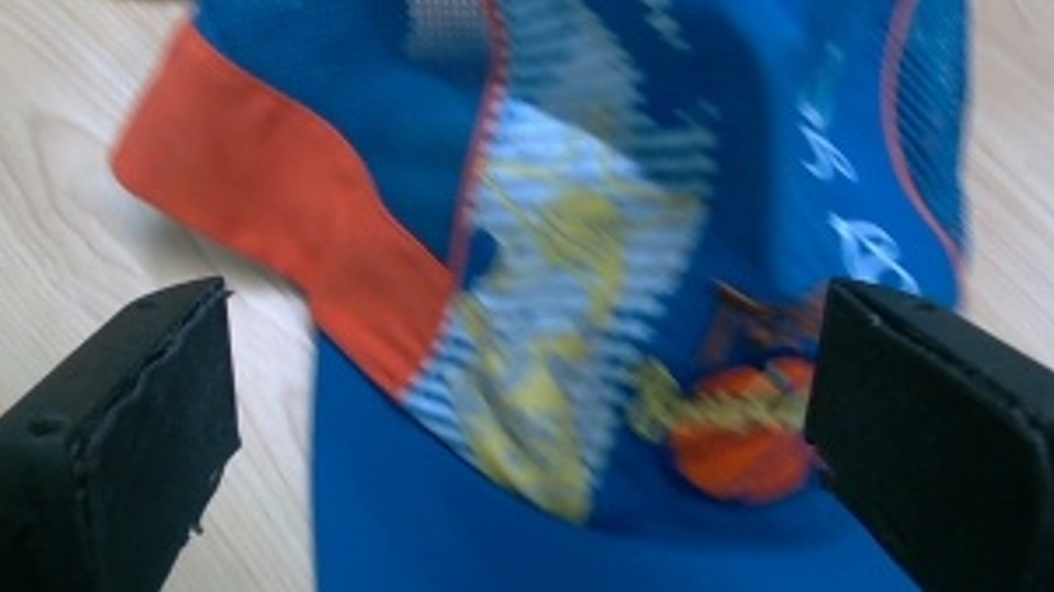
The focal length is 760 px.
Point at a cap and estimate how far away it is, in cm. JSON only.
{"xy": [555, 103], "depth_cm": 13.2}
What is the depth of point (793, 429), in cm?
12.4
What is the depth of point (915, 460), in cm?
7.5
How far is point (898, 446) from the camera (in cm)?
7.8
